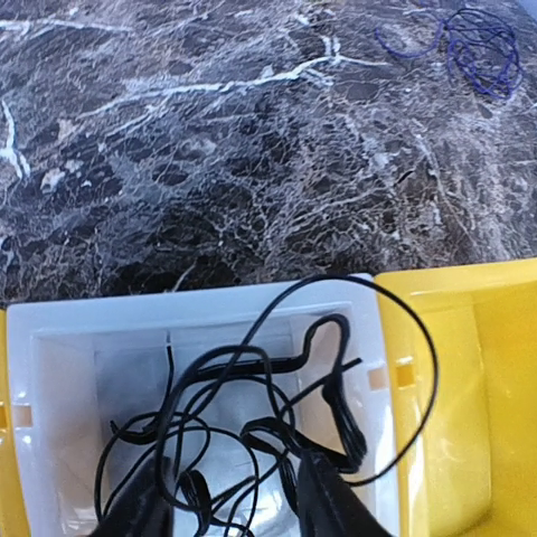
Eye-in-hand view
> left/right + up/down from the tool axis to the yellow bin at 499,467
Use centimetres. Leave out the unit. Positive means right and up.
+16.1, -9.0
> Camera-to-yellow bin at 499,467 range, in centimetres? Leave out the unit.
16.9
